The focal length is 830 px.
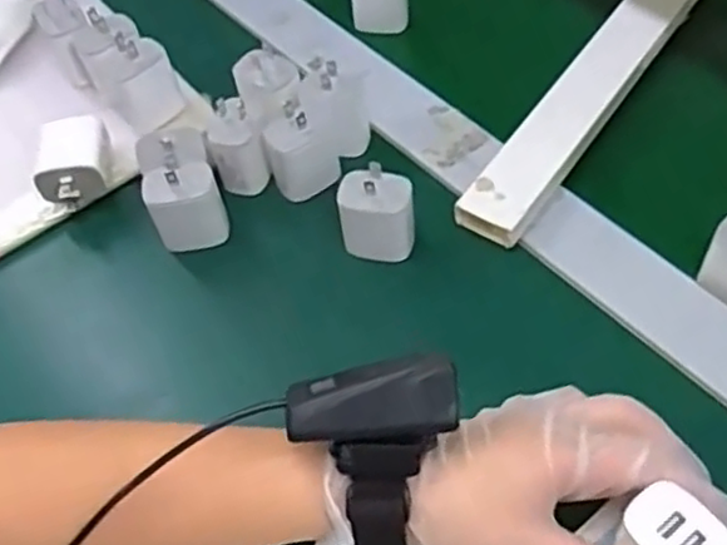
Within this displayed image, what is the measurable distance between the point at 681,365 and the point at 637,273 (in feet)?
0.206

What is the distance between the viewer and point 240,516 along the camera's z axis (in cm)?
35.2

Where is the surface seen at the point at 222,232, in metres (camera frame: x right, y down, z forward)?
(-0.086, -0.025, 0.510)

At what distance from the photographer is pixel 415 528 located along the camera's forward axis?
0.347m

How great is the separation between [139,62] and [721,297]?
0.382 metres

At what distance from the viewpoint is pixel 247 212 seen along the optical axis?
0.539 meters

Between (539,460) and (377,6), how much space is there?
1.304ft

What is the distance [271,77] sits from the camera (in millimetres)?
539

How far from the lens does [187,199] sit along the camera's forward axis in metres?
0.479

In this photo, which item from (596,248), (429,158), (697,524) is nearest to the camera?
(697,524)

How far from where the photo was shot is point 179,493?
1.124 feet

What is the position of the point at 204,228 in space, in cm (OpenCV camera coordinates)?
(-9.6, -2.7, 50.2)

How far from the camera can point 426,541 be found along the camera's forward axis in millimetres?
347

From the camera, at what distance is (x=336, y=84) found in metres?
0.519

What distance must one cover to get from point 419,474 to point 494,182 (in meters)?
0.215

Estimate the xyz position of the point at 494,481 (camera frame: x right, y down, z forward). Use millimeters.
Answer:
(53, 85, 335)

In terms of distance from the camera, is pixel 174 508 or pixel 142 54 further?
pixel 142 54

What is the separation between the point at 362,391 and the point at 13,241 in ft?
0.965

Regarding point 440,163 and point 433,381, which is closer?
point 433,381

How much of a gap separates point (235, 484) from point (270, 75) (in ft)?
0.954

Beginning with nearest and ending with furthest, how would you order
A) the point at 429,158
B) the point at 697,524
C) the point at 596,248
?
the point at 697,524 < the point at 596,248 < the point at 429,158

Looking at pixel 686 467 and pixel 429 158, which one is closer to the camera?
pixel 686 467

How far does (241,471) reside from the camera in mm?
346
